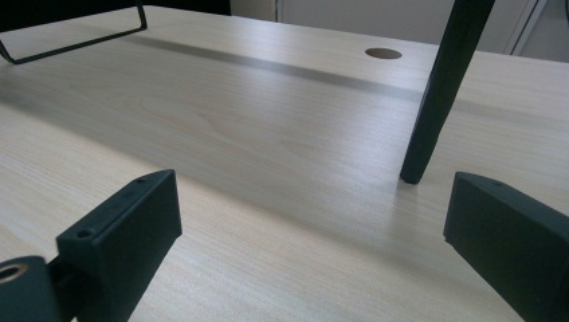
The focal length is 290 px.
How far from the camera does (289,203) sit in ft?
0.711

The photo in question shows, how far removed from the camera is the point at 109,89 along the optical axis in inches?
14.44

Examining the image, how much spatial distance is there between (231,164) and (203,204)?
48 millimetres

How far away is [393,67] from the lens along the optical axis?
17.57 inches

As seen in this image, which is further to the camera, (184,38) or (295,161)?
(184,38)

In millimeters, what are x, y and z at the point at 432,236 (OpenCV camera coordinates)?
(100, 51, 195)

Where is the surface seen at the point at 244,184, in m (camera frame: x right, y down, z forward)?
(-0.031, 0.019, 0.231)

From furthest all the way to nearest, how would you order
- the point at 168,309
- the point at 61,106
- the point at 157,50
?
the point at 157,50 → the point at 61,106 → the point at 168,309

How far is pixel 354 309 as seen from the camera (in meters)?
0.157

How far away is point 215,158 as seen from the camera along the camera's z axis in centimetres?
25.5

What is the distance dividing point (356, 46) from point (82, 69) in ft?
1.462

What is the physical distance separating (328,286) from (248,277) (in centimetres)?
4.6

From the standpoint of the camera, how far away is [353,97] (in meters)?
0.361

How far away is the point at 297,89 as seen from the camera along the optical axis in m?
0.376

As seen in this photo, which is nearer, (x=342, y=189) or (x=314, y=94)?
(x=342, y=189)

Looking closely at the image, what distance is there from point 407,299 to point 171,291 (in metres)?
0.132

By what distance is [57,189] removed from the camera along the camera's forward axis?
0.224 meters

